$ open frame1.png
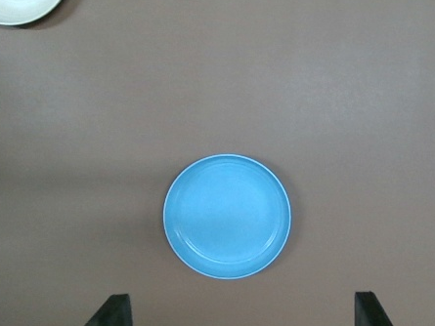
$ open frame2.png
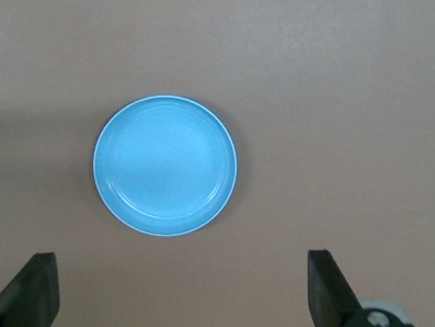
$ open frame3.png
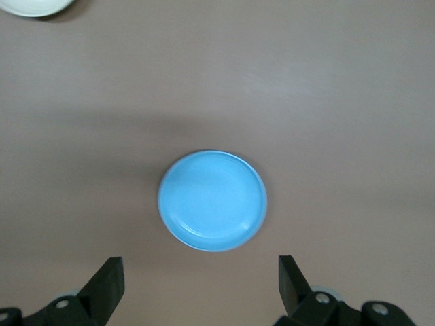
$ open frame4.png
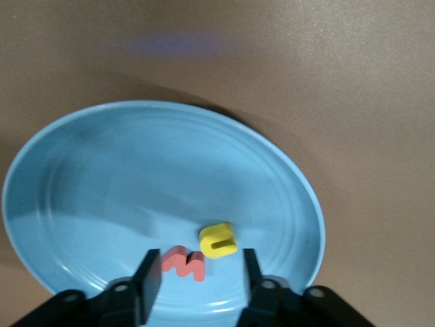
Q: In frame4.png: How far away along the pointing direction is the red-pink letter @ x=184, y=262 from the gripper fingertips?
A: 2.4 centimeters.
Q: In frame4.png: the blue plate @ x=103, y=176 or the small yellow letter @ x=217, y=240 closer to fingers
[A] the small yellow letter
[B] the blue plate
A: A
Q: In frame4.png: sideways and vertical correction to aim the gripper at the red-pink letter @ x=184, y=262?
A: 1.4 centimeters left, 1.4 centimeters down.
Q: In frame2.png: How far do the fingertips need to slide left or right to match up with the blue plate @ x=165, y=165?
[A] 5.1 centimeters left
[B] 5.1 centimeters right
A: A
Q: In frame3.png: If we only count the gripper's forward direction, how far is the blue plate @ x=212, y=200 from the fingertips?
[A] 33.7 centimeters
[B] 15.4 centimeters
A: A
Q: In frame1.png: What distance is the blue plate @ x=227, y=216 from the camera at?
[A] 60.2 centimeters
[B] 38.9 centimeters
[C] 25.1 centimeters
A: A
